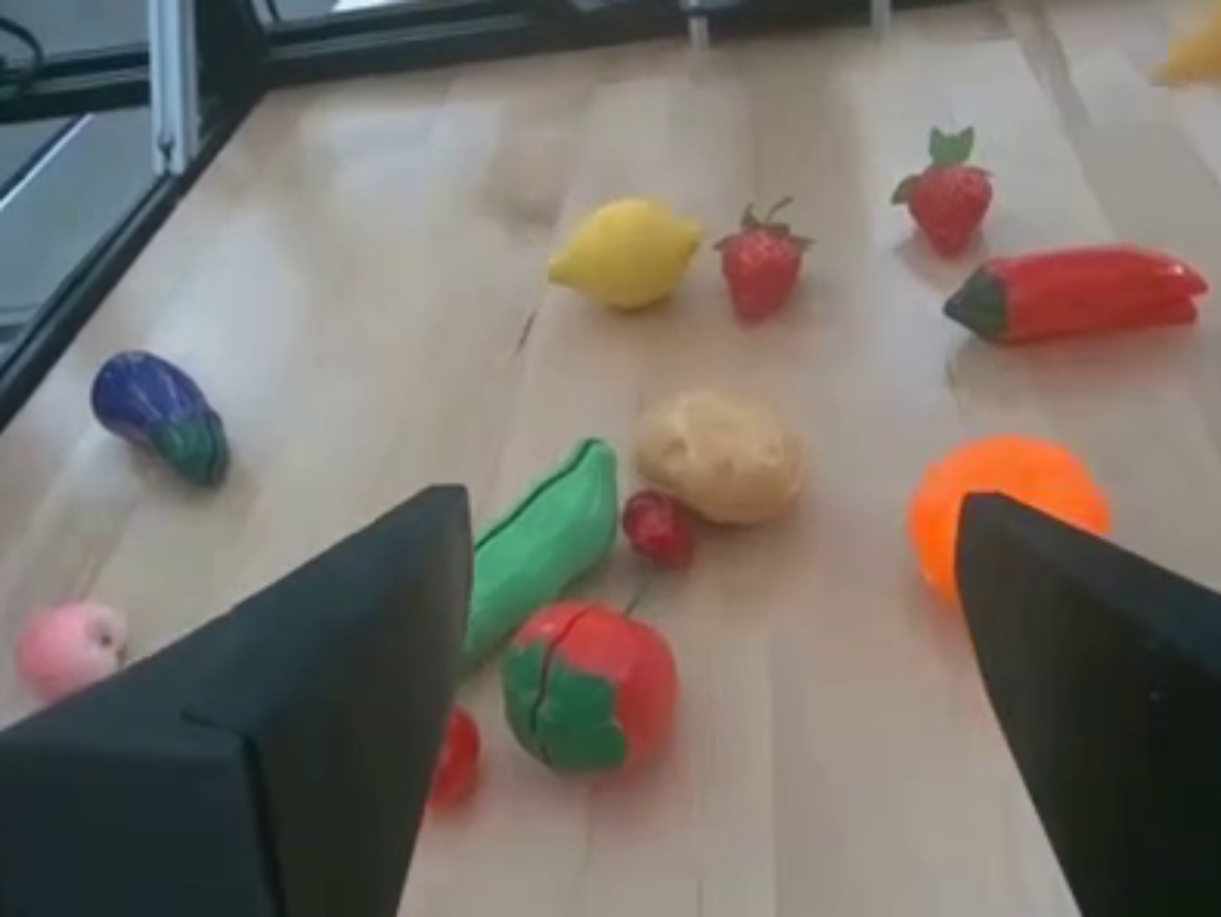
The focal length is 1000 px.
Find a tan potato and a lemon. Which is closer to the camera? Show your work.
Tan potato: at (714, 453), depth ≈ 30.4 cm
Lemon: at (624, 249), depth ≈ 40.0 cm
Comparison: 30.4 < 40.0
Closer to the camera: tan potato
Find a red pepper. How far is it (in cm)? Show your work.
Location: (1079, 292)
Opposite edges: (943, 309), (1201, 276)
Span in the image = √((1201 - 943)² + (309 - 276)²) = 260 px
Physical span ≈ 8.9 cm
Depth = focal length · physical span / span in the image = 1000 · 8.9 / 260 = 34.2 cm
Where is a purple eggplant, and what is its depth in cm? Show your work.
Location: (162, 413)
Opposite edges: (144, 450), (191, 377)
Span in the image = √((191 - 144)² + (450 - 377)²) = 87 px
Physical span ≈ 3.3 cm
Depth = focal length · physical span / span in the image = 1000 · 3.3 / 87 = 37.9 cm
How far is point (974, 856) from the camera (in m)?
0.237
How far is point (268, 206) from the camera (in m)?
0.554
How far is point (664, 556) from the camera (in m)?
0.306
